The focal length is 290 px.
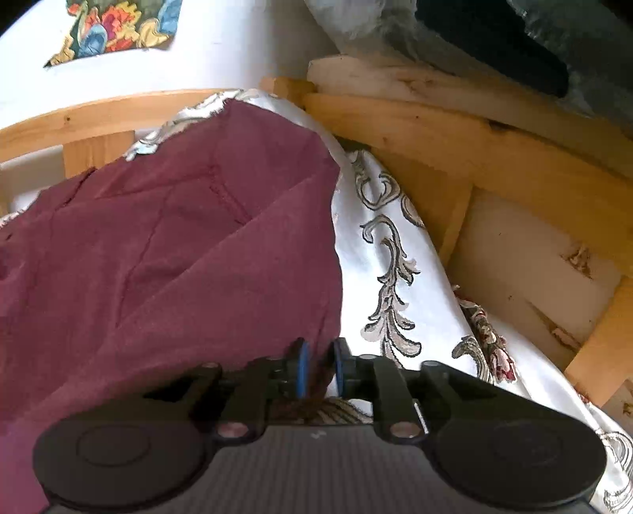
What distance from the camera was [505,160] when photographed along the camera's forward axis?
168 millimetres

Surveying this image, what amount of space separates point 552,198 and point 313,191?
177 millimetres

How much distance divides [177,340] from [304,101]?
38.4cm

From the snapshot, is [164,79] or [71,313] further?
[164,79]

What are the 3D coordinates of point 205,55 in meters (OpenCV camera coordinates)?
(-0.188, -0.357, 0.356)

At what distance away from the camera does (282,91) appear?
0.372 m

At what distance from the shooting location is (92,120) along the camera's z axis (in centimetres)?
27.4

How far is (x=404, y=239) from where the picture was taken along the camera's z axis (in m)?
0.221

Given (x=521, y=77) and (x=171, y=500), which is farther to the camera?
(x=521, y=77)

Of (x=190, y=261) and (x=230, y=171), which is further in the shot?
(x=230, y=171)

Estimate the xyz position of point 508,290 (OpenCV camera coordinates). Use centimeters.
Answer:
(15.3, 1.4, 20.6)

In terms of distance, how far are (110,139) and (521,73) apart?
45.9 cm

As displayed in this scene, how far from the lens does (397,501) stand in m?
0.036

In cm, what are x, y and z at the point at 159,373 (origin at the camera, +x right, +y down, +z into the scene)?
(-8.5, 5.3, 13.3)

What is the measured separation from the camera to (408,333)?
7.14 inches

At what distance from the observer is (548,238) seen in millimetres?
165

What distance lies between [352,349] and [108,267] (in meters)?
0.185

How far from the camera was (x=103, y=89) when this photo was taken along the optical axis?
11.77 inches

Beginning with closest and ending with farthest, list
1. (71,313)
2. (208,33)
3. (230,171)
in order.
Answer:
(71,313)
(230,171)
(208,33)

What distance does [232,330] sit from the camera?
0.519ft

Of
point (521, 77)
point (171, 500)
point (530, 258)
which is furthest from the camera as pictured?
point (530, 258)

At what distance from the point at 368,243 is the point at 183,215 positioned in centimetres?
14.9

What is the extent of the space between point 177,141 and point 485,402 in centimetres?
30.7
